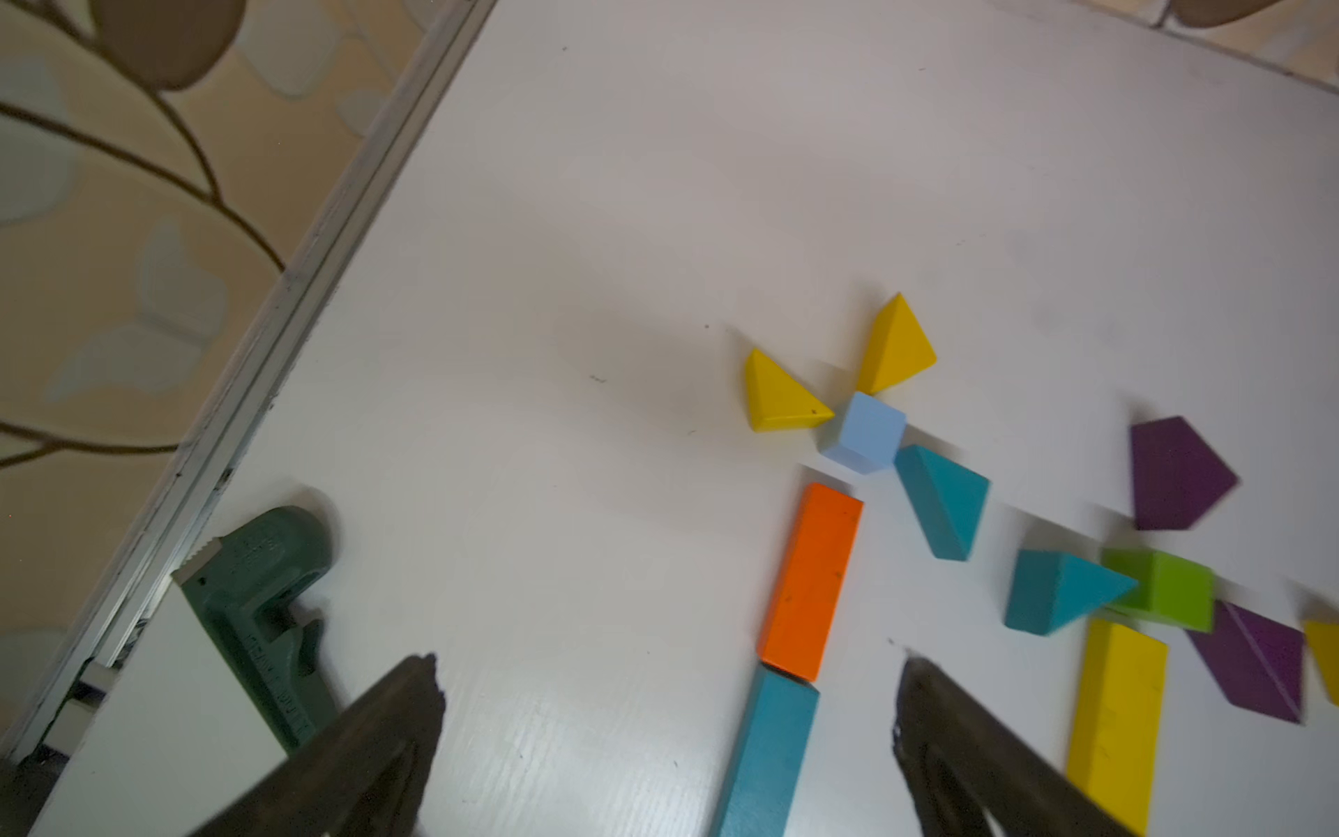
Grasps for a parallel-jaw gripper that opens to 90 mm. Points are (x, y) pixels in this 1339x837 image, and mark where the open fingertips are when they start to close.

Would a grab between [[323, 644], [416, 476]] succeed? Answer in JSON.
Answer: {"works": false, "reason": "finger_hits_object"}

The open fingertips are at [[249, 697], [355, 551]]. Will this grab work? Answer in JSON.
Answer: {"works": true}

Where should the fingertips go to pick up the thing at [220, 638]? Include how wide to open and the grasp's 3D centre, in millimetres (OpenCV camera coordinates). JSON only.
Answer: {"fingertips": [[174, 590], [353, 581]], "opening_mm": 89, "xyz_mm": [-207, 81, 239]}

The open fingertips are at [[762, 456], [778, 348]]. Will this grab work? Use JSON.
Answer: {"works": true}

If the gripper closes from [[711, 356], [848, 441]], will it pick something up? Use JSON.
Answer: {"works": false, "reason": "blocked"}

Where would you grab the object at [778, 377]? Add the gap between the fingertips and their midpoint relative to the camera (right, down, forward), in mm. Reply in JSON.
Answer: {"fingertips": [[742, 442], [796, 375]], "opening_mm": 49, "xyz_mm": [57, -4, 263]}

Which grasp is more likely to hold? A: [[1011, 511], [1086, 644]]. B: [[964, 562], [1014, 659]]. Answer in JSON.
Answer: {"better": "A", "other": "slips"}

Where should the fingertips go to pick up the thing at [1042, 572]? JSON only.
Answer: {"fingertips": [[1021, 513], [1073, 647]]}

